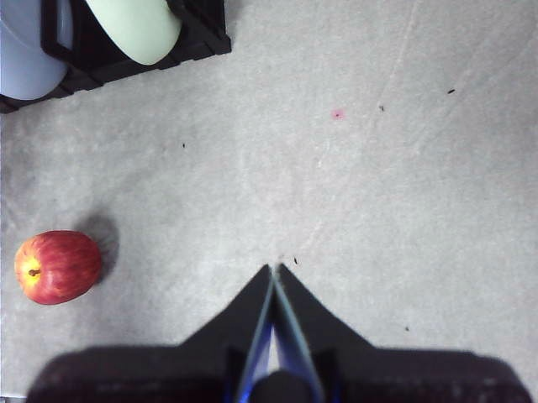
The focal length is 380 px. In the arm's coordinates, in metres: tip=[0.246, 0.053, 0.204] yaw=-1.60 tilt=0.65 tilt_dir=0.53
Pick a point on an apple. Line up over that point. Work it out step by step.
Apple: at (56, 262)
Going straight down, the gripper lands at: (361, 268)
Offset right in the picture ≈ -0.273 m
Offset up in the picture ≈ 0.003 m
Picture right, in the arm's axes = (cos(yaw), sin(yaw)) = (cos(-1.60), sin(-1.60)) = (-0.029, -1.000)
Picture up, in the arm's axes = (-sin(yaw), cos(yaw)) = (1.000, -0.029)
Move = offset right * picture right + offset up * picture up = -0.273 * (-0.029, -1.000) + 0.003 * (1.000, -0.029) = (0.011, 0.273) m
Goal = tip + move = (0.246, 0.053) + (0.011, 0.273) = (0.257, 0.326) m
Distance to move = sqrt(0.011^2 + 0.273^2) = 0.273 m
Lined up already (within 0.02 m)? 0.273 >= 0.02, so no
